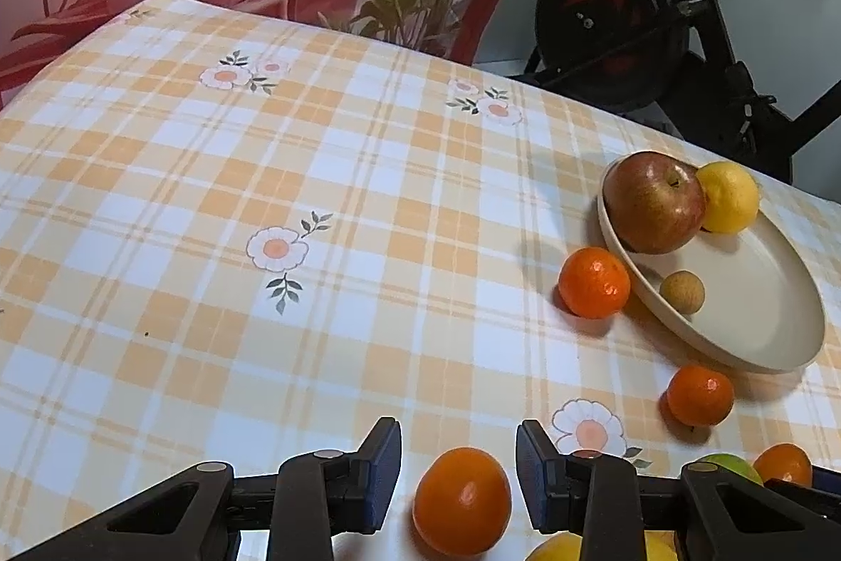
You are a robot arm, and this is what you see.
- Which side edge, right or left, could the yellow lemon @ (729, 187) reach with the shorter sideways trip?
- right
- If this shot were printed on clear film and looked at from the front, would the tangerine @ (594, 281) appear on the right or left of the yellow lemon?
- left
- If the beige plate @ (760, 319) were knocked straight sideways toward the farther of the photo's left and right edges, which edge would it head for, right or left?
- left
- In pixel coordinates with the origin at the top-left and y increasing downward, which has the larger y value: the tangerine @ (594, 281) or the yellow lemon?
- the tangerine
